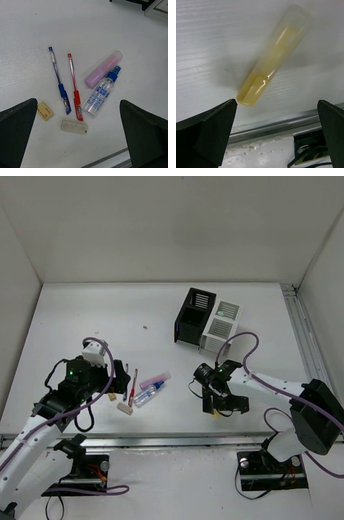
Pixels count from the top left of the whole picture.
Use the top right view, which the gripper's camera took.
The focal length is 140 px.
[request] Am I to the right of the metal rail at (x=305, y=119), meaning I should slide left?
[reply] no
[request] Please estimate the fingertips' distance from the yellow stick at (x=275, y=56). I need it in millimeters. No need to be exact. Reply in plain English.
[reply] The yellow stick at (x=275, y=56) is 49 millimeters away.
